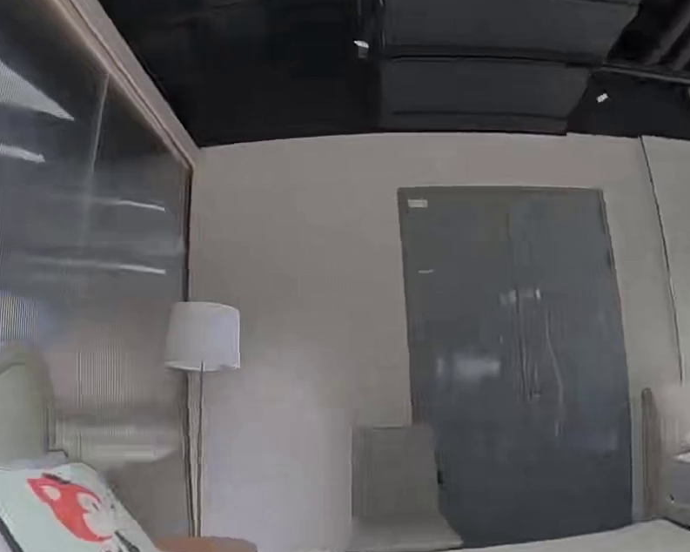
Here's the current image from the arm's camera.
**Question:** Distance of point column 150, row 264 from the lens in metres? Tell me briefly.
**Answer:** Around 2.60 m.

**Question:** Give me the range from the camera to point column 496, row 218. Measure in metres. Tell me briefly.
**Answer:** 3.15 m.

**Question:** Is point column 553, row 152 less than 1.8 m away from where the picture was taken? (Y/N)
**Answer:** N

